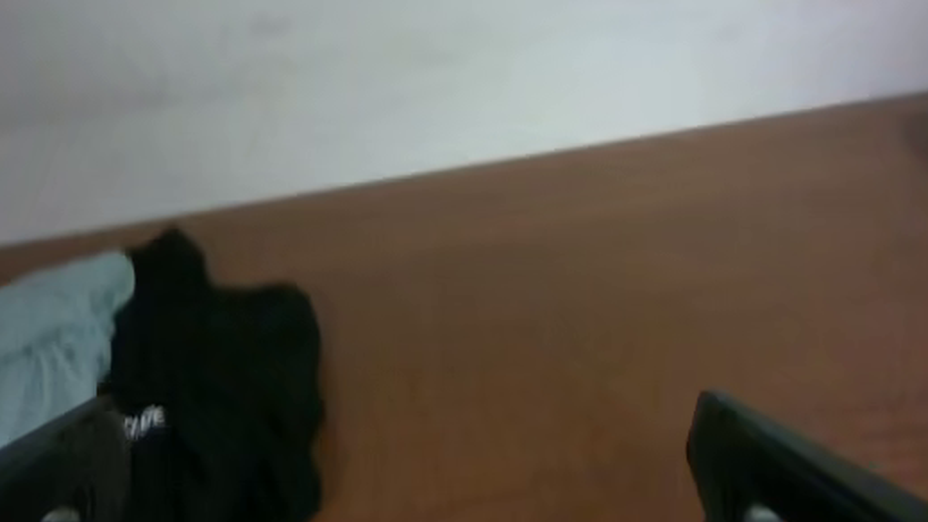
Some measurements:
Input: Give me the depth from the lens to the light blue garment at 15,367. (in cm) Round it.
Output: ~35 centimeters
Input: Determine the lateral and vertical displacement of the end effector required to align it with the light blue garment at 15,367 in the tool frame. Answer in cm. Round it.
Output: left by 24 centimeters, then down by 16 centimeters
